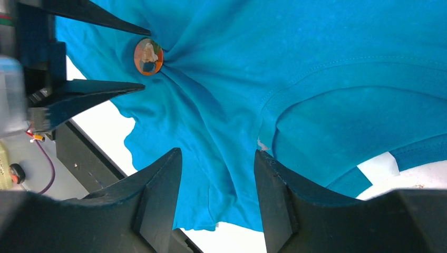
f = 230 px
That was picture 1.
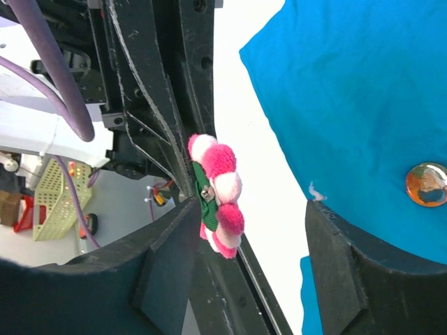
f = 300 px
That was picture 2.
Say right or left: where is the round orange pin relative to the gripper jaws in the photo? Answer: right
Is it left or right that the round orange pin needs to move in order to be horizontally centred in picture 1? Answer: right
